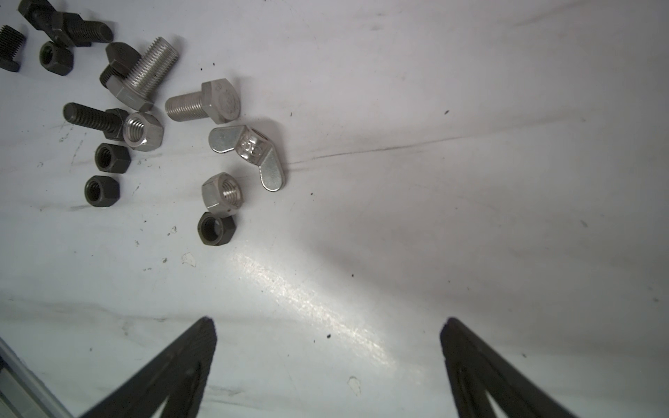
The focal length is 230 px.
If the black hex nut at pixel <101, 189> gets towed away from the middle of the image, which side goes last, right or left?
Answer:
right
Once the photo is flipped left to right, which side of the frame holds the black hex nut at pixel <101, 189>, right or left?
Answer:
right
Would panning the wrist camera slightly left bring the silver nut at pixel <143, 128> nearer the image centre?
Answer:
yes
